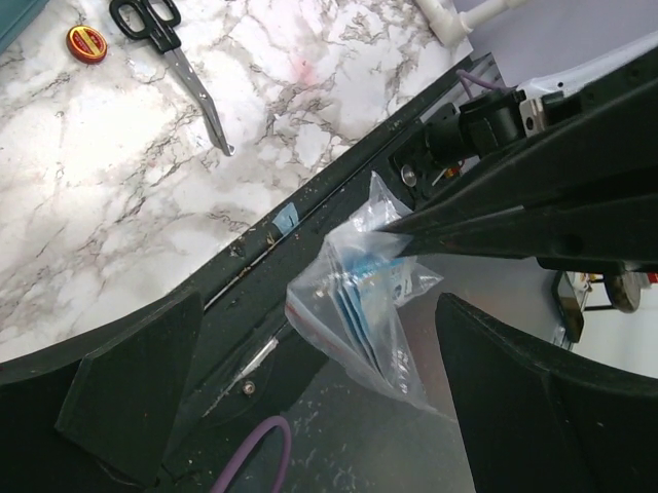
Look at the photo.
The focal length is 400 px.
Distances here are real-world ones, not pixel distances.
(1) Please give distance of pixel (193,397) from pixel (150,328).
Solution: Pixel (150,328) lies at a distance from pixel (193,397) of about 9.6 inches.
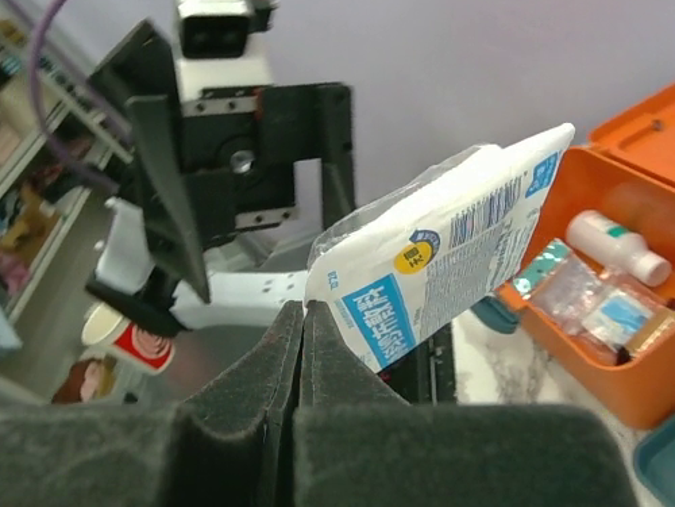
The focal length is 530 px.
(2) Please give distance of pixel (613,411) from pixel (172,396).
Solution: Pixel (172,396) lies at a distance from pixel (613,411) of about 24.3 inches.
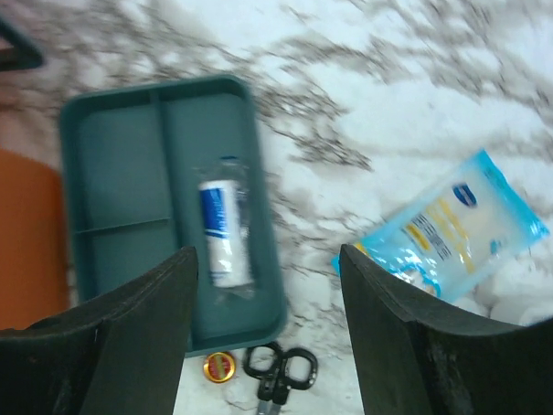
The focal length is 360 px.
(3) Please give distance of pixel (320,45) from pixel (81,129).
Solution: Pixel (81,129) lies at a distance from pixel (320,45) of about 8.7 inches.
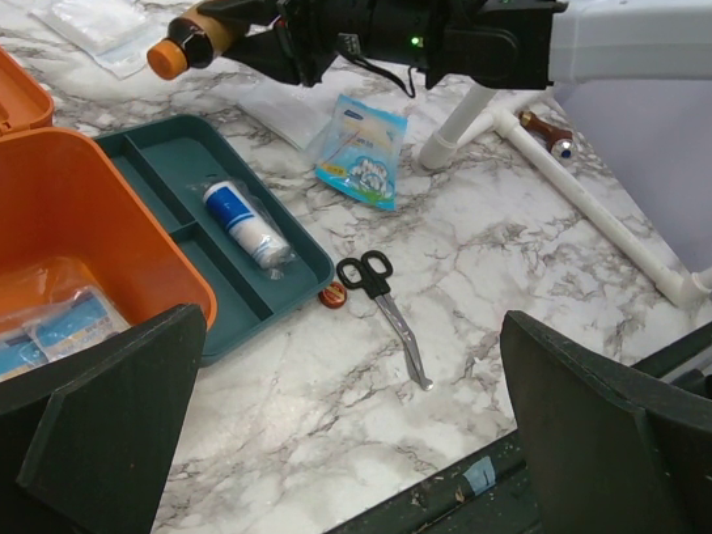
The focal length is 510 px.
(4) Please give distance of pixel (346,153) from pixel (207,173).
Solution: Pixel (207,173) lies at a distance from pixel (346,153) of about 6.2 inches.
